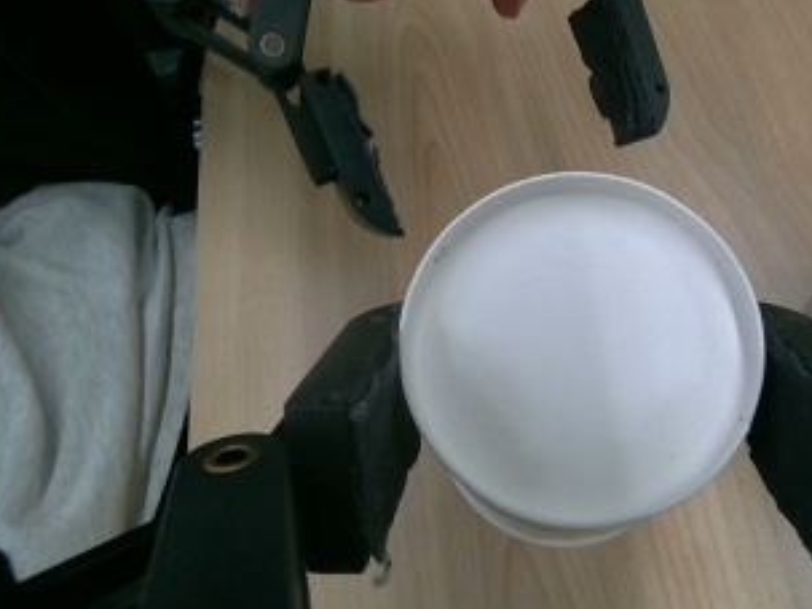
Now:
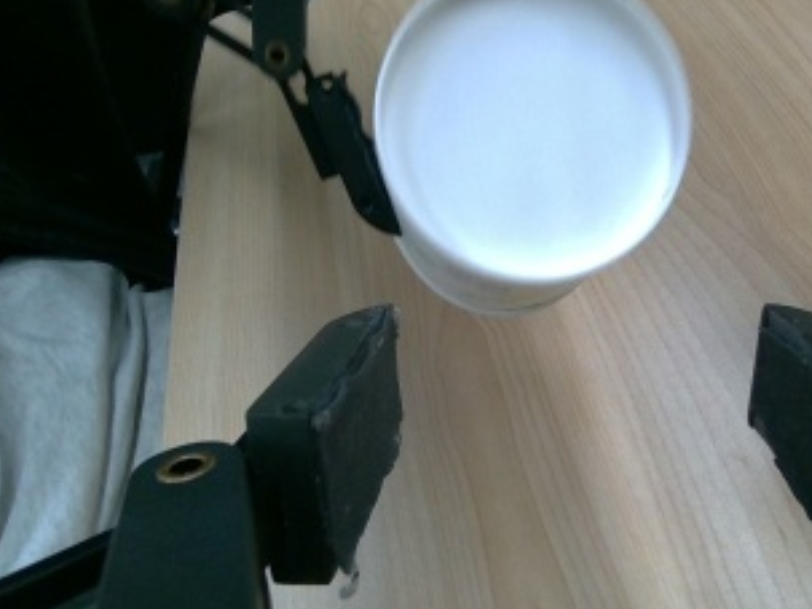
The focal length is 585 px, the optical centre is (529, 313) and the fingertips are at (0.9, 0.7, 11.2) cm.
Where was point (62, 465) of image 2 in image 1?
[103, 394]
